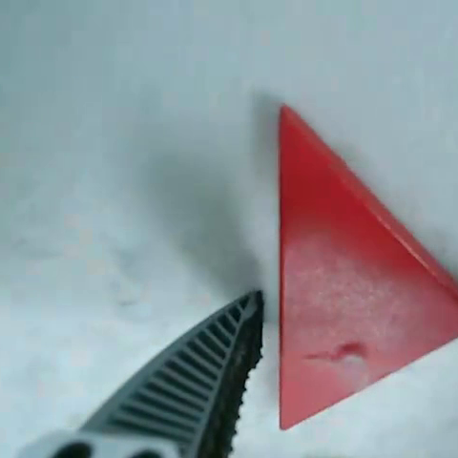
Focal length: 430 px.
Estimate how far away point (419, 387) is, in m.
0.123
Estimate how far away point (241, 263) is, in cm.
10.7
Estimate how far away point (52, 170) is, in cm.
9.9
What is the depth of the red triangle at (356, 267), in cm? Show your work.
Actual span ≈ 3.8 cm
Endpoints: (280, 267), (442, 267)
Span in the image = 442 - 280 = 162 px
Depth = focal length × actual span / span in the image = 430 × 3.8 / 162 = 10.1 cm
